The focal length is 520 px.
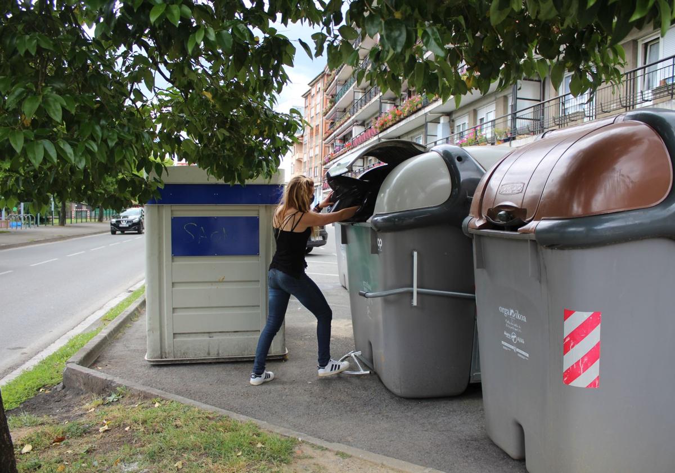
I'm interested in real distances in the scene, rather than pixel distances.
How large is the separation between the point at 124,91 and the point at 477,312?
248cm

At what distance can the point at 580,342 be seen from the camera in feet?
8.12

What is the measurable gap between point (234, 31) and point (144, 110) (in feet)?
6.55

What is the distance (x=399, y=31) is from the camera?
1.90 metres

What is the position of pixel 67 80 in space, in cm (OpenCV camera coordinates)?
(-133, -77, 257)

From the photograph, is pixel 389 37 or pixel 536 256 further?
pixel 536 256

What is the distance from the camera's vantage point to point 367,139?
4081cm

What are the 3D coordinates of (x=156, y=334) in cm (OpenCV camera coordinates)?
(-173, 93, 495)

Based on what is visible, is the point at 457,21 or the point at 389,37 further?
the point at 457,21

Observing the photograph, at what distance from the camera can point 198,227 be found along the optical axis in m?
4.97

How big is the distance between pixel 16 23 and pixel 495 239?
2.63 m

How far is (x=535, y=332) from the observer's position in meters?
2.70

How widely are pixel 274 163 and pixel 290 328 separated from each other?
3.04 m

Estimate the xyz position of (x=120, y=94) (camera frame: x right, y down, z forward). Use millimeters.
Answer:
(-1197, -781, 2869)

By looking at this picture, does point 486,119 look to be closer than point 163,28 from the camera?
No

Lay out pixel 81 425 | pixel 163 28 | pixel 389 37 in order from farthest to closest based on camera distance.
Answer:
pixel 81 425 → pixel 163 28 → pixel 389 37

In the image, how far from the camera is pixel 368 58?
7.95ft

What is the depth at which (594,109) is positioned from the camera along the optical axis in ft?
44.7

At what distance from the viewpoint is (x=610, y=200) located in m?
2.38

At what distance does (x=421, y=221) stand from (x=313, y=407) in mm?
1644

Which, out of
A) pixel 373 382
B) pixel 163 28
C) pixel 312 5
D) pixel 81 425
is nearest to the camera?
pixel 163 28

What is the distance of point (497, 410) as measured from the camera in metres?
3.13

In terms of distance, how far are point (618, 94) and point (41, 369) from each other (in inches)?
518
